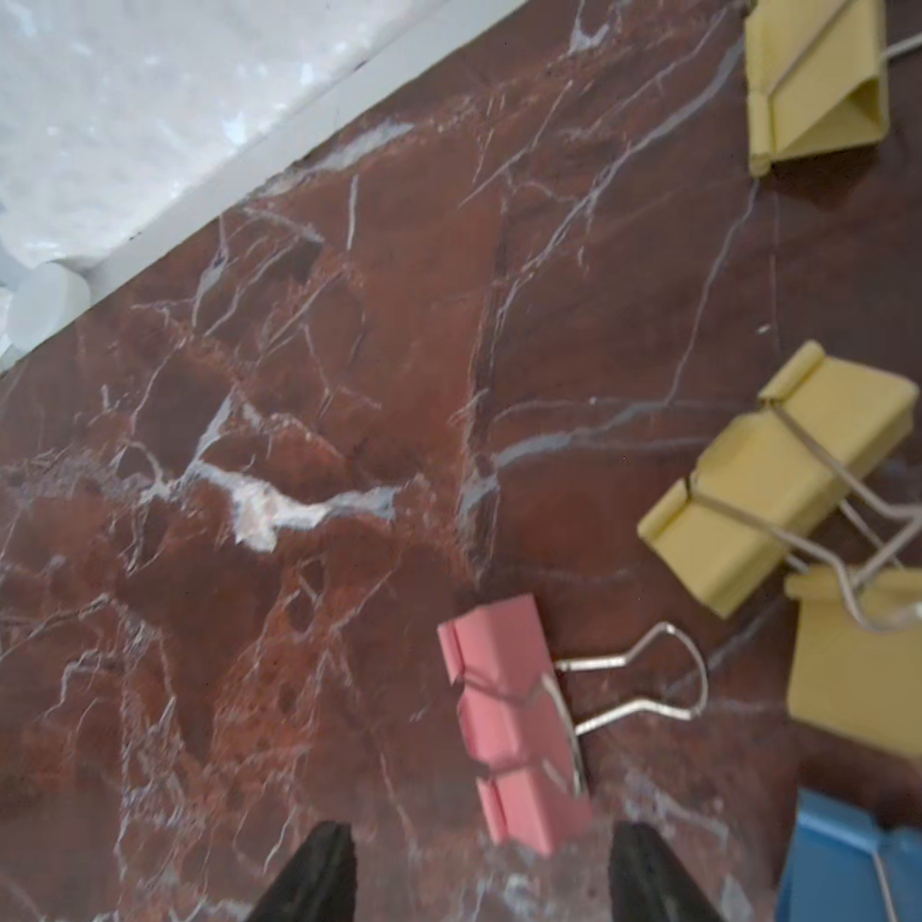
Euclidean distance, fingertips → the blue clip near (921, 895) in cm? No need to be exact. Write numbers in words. eight centimetres
